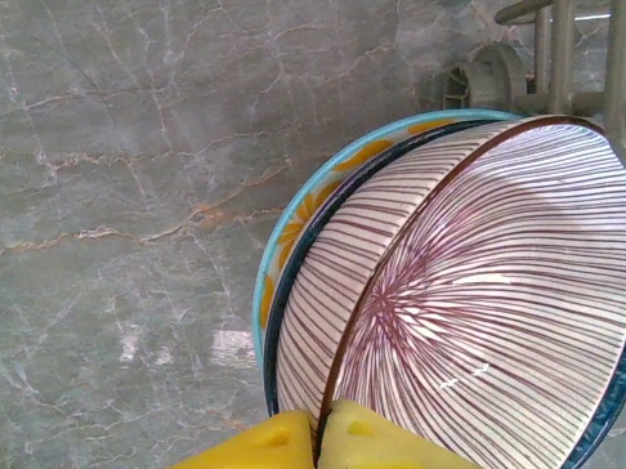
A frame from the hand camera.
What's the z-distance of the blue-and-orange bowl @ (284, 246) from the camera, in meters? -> about 0.12 m
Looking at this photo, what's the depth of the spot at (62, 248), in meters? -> about 0.19 m
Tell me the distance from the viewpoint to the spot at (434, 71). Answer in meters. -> about 0.19 m
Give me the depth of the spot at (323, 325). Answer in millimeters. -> about 91 mm
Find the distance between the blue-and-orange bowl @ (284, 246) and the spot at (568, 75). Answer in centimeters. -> about 7 cm
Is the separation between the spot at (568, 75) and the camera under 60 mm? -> no
